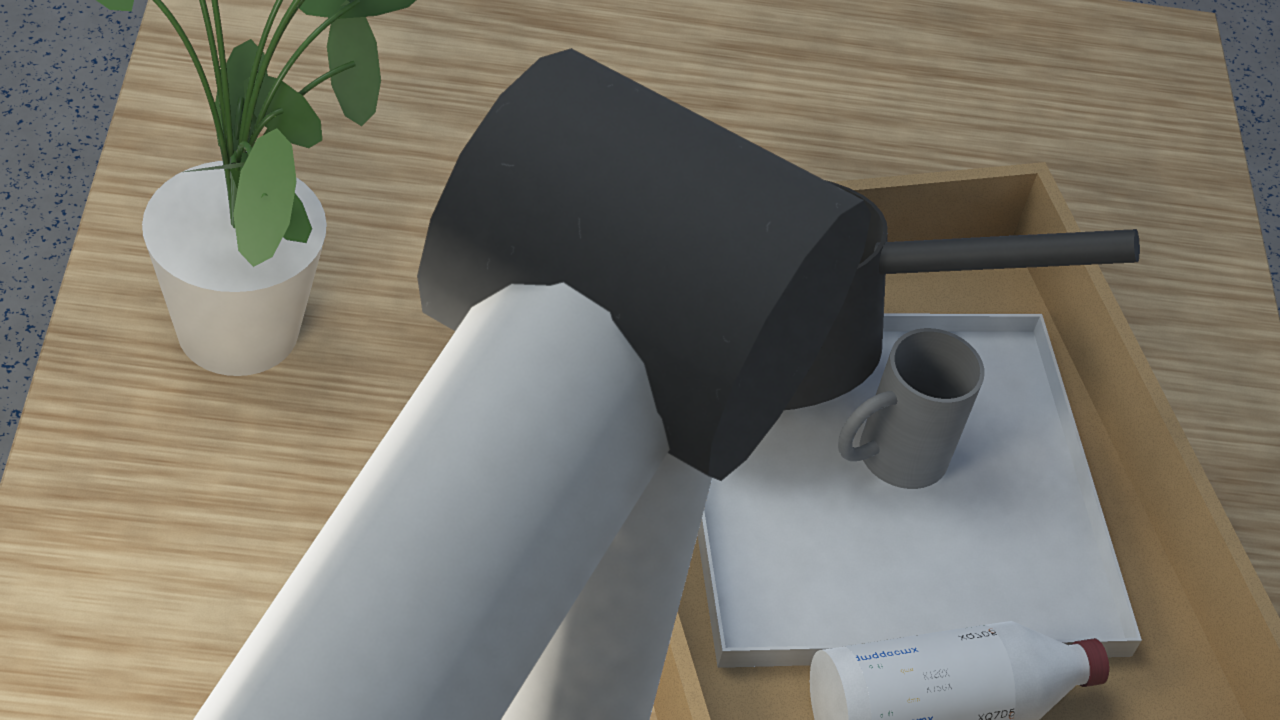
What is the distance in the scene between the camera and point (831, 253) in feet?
2.12

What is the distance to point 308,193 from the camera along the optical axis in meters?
1.41

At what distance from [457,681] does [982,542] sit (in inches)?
34.46

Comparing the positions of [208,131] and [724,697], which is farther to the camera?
[208,131]

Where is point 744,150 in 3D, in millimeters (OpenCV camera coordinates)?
(33, -67, 650)

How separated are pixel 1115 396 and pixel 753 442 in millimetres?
857

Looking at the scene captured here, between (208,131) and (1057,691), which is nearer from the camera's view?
(1057,691)

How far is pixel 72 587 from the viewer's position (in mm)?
1312

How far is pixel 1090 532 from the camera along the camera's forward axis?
1.44 meters

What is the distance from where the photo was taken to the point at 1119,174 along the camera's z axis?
5.550 feet

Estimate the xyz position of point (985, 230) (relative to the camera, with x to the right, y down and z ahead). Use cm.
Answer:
(27.1, -10.2, 160.8)

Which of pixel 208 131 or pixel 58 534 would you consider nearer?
pixel 58 534

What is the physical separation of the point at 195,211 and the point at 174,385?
12.7 centimetres

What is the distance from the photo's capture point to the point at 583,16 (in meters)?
1.73

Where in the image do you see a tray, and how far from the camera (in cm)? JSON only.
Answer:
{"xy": [919, 551], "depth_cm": 141.0}

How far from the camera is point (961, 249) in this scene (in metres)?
1.35

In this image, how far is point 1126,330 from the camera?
1.48m

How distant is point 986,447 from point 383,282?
0.46 meters
